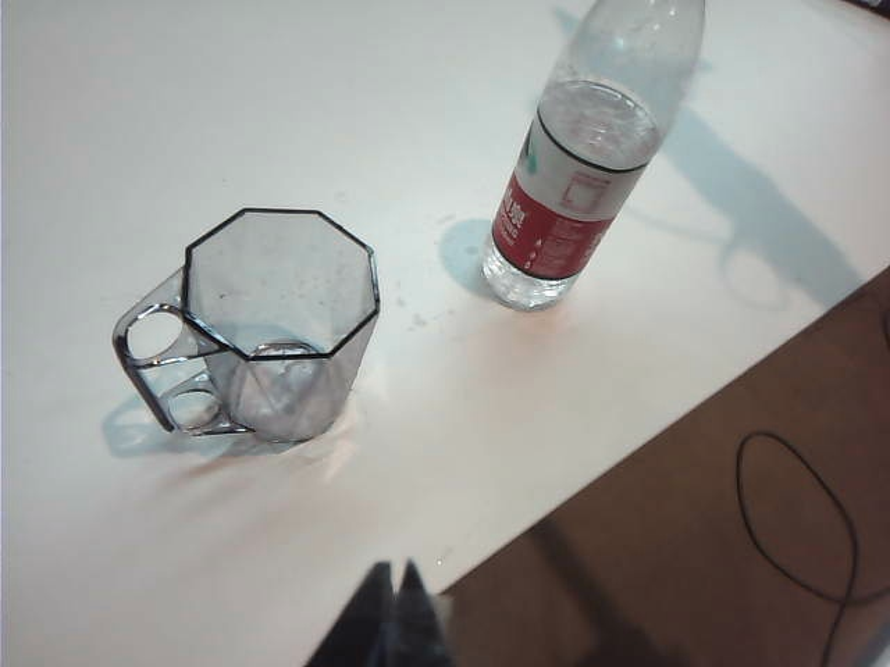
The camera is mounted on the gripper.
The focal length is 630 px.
Input: In gripper terms, how much left/right and up/down until the tool tip points at the bottle at pixel 616,84? I need it in m.
Output: 0.078 to the right / 0.041 up
Input: Along the approach direction, how far is the bottle at pixel 616,84 past the fingertips? I need it in m.
Output: 0.235
